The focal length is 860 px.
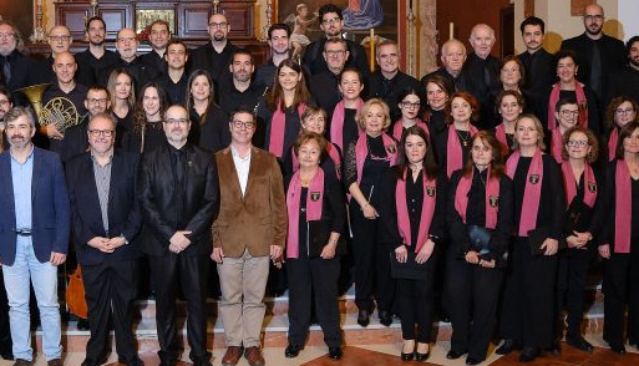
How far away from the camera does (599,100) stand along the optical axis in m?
6.88

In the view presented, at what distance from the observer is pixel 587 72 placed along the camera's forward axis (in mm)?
7031

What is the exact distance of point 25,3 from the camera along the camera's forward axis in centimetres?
1213

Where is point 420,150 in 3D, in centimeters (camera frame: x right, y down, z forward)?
(57, -19, 506)

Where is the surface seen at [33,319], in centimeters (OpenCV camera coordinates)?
(-178, 86, 525)

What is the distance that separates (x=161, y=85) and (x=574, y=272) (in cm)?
280

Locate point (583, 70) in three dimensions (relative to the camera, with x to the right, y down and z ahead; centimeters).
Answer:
(203, -89, 694)

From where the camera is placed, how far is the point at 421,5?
1308cm

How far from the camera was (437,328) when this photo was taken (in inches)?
227

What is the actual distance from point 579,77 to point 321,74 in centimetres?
212

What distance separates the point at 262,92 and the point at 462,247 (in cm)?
171

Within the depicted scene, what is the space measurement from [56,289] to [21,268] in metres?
0.26

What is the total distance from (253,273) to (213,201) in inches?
20.4

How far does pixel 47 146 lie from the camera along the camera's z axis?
5493 millimetres

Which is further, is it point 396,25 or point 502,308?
point 396,25

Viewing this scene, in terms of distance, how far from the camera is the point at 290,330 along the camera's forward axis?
17.2 feet

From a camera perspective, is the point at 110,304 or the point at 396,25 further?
the point at 396,25

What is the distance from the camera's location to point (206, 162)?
481cm

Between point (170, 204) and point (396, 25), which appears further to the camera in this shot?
point (396, 25)

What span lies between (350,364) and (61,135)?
2.29m

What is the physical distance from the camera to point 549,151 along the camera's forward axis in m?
5.99
